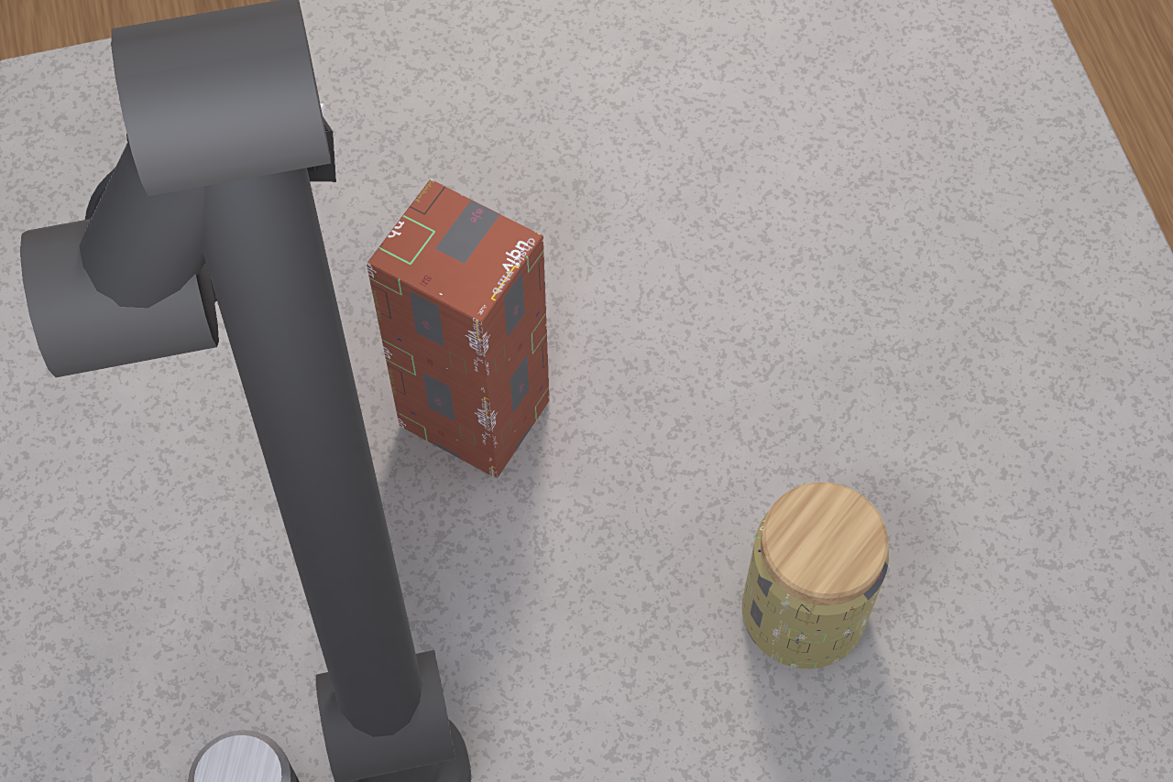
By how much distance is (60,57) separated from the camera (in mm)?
1325

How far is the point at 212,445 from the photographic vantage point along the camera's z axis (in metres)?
1.182

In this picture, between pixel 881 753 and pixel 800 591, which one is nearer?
pixel 800 591

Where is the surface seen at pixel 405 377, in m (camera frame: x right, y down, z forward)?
(-0.110, -0.008, 1.115)

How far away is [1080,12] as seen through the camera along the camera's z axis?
2467 mm

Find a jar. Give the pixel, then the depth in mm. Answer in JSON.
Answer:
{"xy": [815, 574], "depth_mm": 1016}

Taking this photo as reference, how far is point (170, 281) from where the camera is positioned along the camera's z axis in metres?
0.686

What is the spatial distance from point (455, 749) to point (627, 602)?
148 millimetres

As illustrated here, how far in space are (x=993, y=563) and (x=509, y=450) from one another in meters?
0.311

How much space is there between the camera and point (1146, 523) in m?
1.158

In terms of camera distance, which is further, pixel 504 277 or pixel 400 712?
pixel 504 277

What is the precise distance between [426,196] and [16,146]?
16.14 inches

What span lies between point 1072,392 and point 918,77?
267 millimetres

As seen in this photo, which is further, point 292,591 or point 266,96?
point 292,591

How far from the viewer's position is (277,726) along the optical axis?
1.097 metres

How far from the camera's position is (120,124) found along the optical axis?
1298mm

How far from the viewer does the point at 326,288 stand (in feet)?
2.307

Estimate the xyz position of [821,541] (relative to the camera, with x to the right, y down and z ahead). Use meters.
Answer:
(0.131, 0.084, 1.025)
